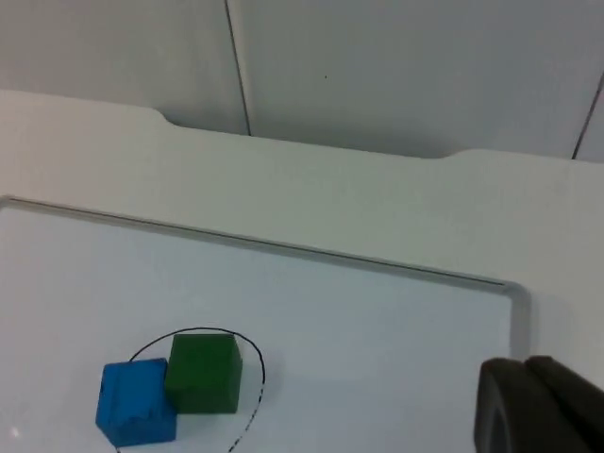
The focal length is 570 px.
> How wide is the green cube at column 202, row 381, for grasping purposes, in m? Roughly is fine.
0.06
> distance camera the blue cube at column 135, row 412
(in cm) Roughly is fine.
43
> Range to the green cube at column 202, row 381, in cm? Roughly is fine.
44
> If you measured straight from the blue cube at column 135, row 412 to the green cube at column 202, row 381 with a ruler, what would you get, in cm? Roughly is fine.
5
